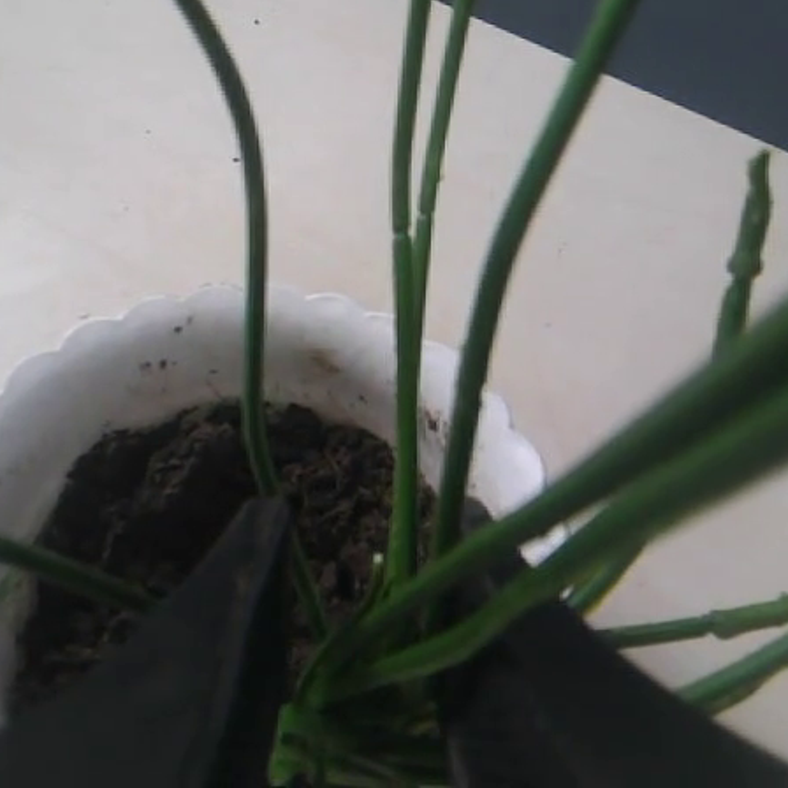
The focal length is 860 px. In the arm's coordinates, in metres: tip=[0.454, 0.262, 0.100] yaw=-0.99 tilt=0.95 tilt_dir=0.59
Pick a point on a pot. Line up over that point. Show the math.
Pot: at (160, 342)
Going straight down, the gripper lands at: (361, 724)
Error right in the image ≈ -0.046 m
Error up in the image ≈ 0.066 m
Image right, in the arm's axes = (cos(yaw), sin(yaw)) = (cos(-0.99), sin(-0.99)) = (0.549, -0.836)
Image up, in the arm's axes = (-sin(yaw), cos(yaw)) = (0.836, 0.549)
Move = error right · image right + error up · image up = -0.046 · (0.549, -0.836) + 0.066 · (0.836, 0.549) = (0.030, 0.075) m
Goal = tip + move = (0.454, 0.262) + (0.030, 0.075) = (0.484, 0.337) m
Distance to move = √(0.030² + 0.075²) = 0.081 m
Lined up to begin with (within 0.02 m)? 0.081 ≥ 0.02, so no
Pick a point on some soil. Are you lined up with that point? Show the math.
Soil: at (185, 509)
Going straight down, the gripper lands at: (361, 724)
Error right in the image ≈ -0.040 m
Error up in the image ≈ 0.036 m
Image right, in the arm's axes = (cos(yaw), sin(yaw)) = (cos(-0.99), sin(-0.99)) = (0.549, -0.836)
Image up, in the arm's axes = (-sin(yaw), cos(yaw)) = (0.836, 0.549)
Move = error right · image right + error up · image up = -0.040 · (0.549, -0.836) + 0.036 · (0.836, 0.549) = (0.008, 0.053) m
Goal = tip + move = (0.454, 0.262) + (0.008, 0.053) = (0.462, 0.315) m
Distance to move = √(0.008² + 0.053²) = 0.054 m
Lined up (within 0.02 m)? 0.054 ≥ 0.02, so no
